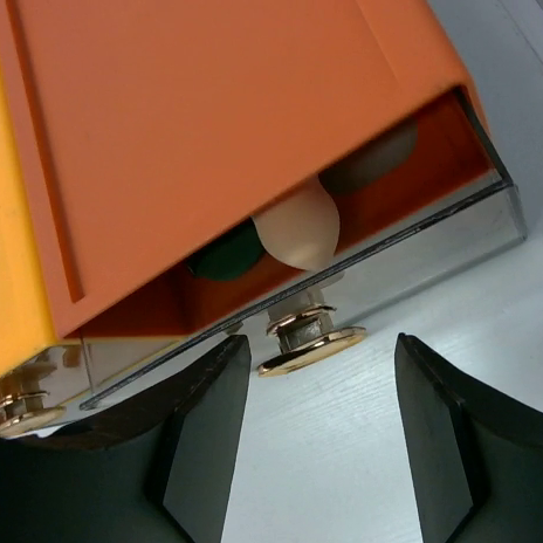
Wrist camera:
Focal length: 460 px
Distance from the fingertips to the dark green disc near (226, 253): 7.5 cm.
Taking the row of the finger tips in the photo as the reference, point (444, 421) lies below it.
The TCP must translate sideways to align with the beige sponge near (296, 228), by 0.9 cm left.
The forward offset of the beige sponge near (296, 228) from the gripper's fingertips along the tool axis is 4.4 cm.
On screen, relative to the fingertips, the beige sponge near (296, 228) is higher.
